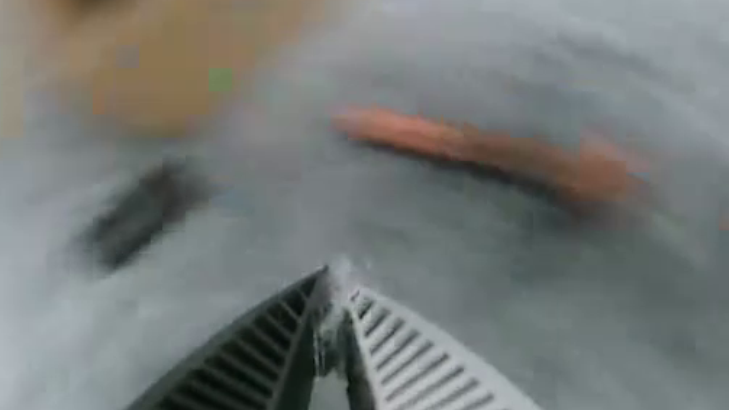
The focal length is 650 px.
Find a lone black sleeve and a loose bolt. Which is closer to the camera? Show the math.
Lone black sleeve: pixel (139, 216), depth ≈ 20.8 cm
Loose bolt: pixel (486, 148), depth ≈ 16.6 cm
Compare the depths: 16.6 < 20.8
Closer: loose bolt
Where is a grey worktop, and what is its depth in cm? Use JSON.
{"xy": [721, 313], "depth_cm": 14.0}
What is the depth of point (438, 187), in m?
0.17
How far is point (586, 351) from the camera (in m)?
0.15
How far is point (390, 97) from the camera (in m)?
0.19
